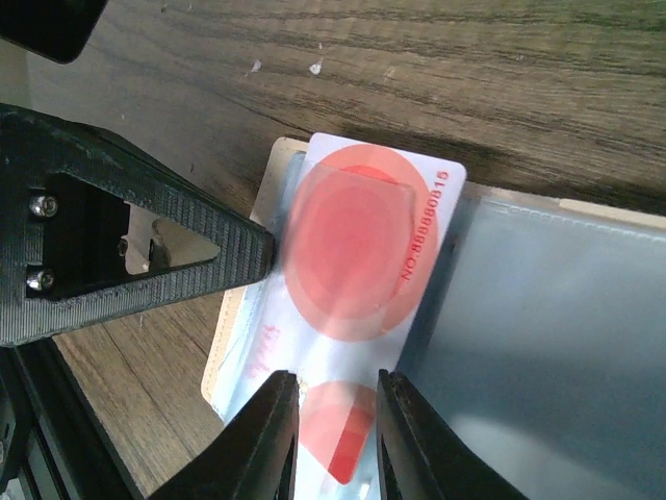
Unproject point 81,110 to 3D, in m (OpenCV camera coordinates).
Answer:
(-0.166, -0.093, 0.268)

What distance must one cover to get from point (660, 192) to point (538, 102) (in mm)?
33

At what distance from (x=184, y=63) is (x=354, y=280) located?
0.15 metres

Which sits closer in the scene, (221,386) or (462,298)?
(462,298)

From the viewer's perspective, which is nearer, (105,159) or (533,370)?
(533,370)

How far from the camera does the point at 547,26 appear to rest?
0.10 metres

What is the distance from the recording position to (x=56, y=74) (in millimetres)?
303

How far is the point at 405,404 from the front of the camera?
0.249 feet

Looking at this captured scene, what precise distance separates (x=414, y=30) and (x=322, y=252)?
0.07 meters

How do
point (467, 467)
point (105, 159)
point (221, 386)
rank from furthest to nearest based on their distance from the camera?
point (221, 386), point (105, 159), point (467, 467)

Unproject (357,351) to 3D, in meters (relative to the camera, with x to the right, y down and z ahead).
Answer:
(0.007, 0.027, 0.108)

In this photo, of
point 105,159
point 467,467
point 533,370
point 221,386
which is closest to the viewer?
point 467,467

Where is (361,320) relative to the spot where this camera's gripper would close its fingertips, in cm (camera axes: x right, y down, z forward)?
(0.7, -1.6, 1.2)

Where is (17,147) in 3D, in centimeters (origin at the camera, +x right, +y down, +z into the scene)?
(-8.2, -2.7, 10.5)

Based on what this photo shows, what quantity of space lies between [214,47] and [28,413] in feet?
0.87

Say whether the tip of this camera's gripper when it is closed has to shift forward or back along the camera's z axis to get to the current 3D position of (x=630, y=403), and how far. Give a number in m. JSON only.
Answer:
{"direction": "back", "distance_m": 0.019}

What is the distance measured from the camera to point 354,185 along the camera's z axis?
0.11 m

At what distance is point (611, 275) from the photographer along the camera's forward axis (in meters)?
0.08

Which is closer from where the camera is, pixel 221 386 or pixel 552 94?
pixel 552 94

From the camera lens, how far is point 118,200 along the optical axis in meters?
0.14

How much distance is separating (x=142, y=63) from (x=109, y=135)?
0.11m

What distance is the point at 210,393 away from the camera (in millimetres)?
156

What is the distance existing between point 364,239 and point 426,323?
27mm

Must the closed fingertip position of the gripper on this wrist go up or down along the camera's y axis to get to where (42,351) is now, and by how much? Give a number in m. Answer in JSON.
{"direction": "down", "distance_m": 0.037}

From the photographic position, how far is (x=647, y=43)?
3.35 inches

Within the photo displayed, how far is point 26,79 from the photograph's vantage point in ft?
1.13

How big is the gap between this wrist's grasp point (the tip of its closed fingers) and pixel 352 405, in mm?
13
